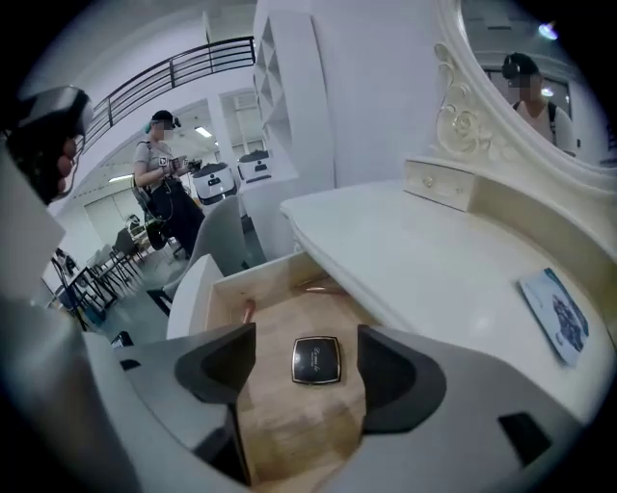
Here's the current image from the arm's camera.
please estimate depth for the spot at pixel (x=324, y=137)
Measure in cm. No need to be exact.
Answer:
Approx. 73 centimetres
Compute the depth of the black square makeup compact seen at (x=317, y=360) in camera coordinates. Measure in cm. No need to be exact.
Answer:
Approx. 17 centimetres
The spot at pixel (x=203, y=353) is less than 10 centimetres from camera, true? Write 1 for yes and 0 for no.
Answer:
1
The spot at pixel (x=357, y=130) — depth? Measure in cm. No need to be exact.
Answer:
Approx. 56 centimetres
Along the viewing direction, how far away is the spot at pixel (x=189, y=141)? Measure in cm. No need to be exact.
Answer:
Approx. 250 centimetres
